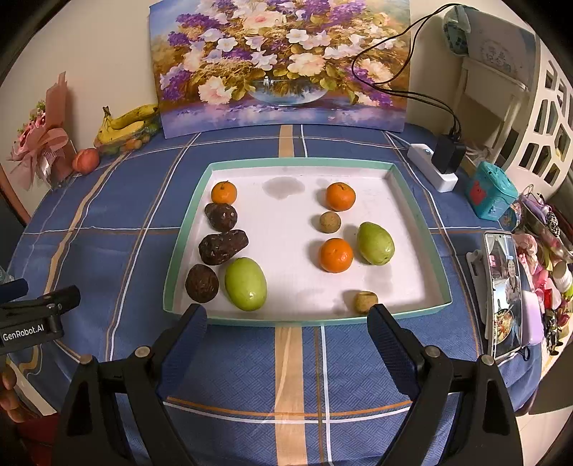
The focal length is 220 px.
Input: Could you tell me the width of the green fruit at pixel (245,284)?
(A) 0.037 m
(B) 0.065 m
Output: A
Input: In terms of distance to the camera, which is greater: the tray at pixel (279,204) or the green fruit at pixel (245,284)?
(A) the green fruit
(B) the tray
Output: B
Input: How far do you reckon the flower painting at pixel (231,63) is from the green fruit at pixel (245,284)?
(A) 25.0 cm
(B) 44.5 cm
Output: B
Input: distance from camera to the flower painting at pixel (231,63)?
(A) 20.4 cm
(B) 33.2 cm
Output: B
